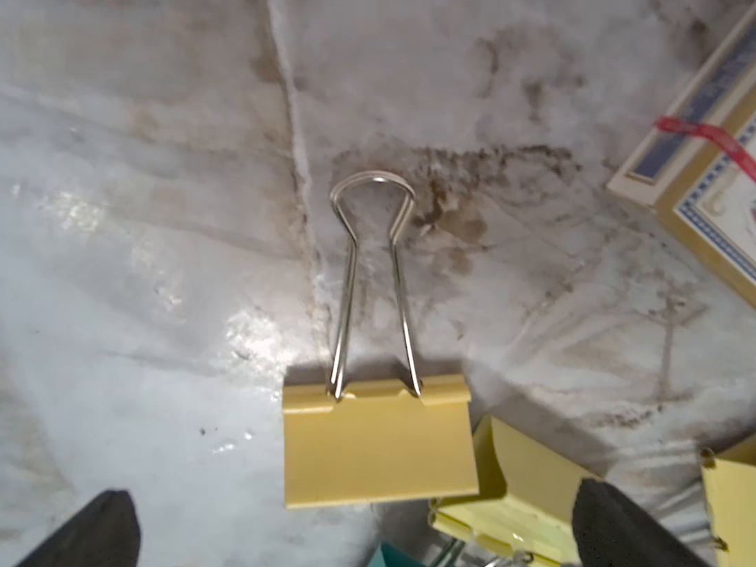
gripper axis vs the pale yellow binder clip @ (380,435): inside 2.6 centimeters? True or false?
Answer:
True
